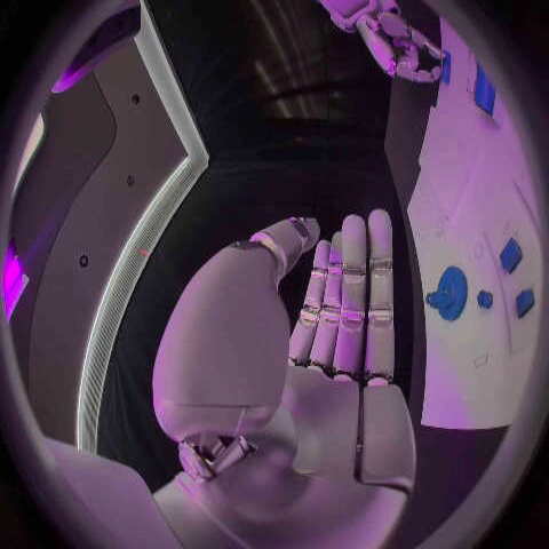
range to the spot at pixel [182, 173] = 135.8 cm
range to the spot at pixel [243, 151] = 139.9 cm
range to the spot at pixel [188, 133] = 130.3 cm
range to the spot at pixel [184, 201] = 131.6 cm
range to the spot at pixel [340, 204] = 81.6 cm
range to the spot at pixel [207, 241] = 98.5 cm
